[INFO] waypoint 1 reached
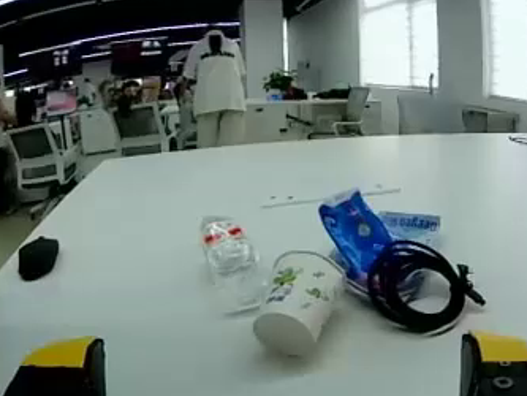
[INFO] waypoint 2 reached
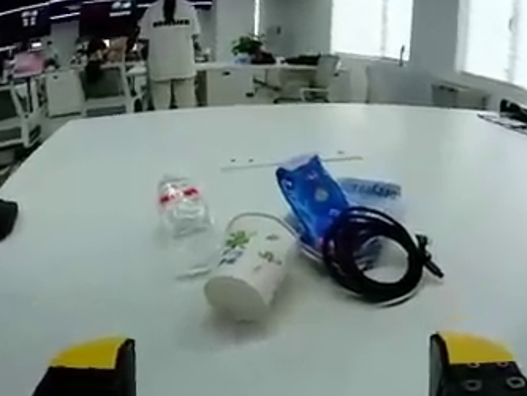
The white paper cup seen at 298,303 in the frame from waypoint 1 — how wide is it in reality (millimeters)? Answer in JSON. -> {"estimate_mm": 55}
